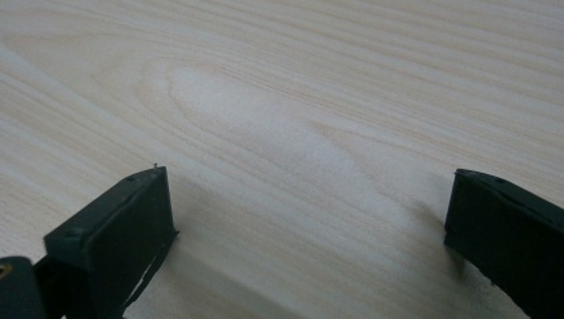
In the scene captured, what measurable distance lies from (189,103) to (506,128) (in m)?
0.13

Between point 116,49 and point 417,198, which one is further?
point 116,49

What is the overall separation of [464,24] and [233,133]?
12.8 cm

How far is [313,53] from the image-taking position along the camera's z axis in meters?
0.13

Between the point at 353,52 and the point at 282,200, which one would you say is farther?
the point at 353,52

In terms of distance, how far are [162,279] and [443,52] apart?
0.491 feet

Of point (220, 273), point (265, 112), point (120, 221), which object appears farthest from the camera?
point (265, 112)

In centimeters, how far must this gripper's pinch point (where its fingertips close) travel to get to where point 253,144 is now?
2.3

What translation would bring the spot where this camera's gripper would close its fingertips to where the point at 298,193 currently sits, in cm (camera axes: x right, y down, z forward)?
(-0.3, 0.6, -0.9)

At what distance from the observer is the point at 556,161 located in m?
0.11

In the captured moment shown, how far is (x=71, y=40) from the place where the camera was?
14.0cm

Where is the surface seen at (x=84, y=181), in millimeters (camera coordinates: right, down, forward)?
(-72, 8, 106)

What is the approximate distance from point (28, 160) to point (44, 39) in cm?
7.0

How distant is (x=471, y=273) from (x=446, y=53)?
9.7cm

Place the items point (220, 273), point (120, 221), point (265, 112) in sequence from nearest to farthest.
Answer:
point (120, 221) < point (220, 273) < point (265, 112)

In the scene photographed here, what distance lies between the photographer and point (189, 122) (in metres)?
0.12

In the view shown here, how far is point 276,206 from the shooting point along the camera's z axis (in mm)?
101

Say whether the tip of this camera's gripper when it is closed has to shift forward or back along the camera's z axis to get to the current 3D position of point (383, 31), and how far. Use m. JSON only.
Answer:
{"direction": "forward", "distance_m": 0.029}

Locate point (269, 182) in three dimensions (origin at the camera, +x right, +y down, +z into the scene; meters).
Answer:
(-0.004, 0.009, 0.105)

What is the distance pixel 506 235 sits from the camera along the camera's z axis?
0.07 meters

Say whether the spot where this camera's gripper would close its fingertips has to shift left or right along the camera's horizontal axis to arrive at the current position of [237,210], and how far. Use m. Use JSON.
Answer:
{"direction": "left", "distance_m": 0.024}

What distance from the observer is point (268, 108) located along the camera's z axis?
0.394 feet

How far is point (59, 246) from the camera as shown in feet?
0.17

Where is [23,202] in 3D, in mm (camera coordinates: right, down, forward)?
(-92, 15, 102)

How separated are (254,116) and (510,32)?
132 millimetres

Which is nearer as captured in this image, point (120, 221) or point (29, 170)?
point (120, 221)

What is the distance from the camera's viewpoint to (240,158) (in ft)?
0.36
